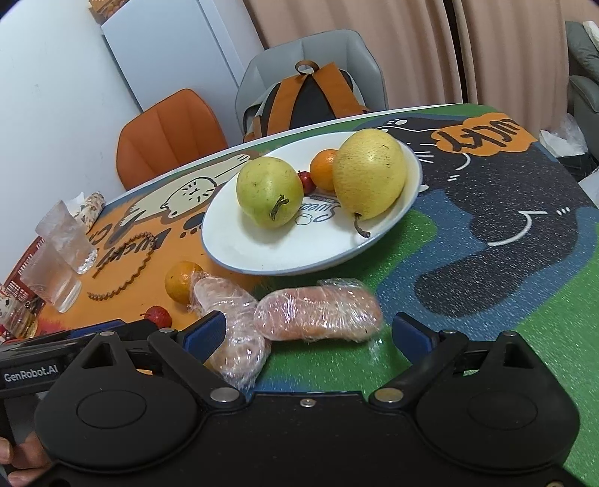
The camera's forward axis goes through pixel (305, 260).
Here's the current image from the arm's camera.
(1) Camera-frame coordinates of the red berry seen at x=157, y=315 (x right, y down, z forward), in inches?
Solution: [-5.3, 2.4, 8.6]
